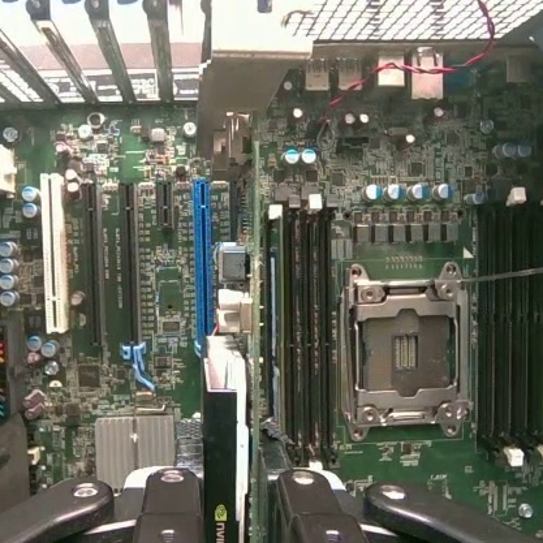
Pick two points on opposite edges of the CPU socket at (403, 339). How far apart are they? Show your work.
True size ≈ 8.4 cm
Edges: (402, 280), (406, 425)
Apparent size = √((406 - 402)² + (425 - 280)²) = 145 px
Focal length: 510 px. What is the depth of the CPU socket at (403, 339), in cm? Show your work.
Depth = focal length × true size / apparent size = 510 × 8.4 / 145 = 29.5 cm
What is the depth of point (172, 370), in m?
0.293
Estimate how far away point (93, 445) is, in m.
0.293
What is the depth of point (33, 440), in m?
0.286
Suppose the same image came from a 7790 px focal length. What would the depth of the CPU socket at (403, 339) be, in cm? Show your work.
Depth = focal length × true size / apparent size = 7790 × 8.4 / 145 = 451.3 cm
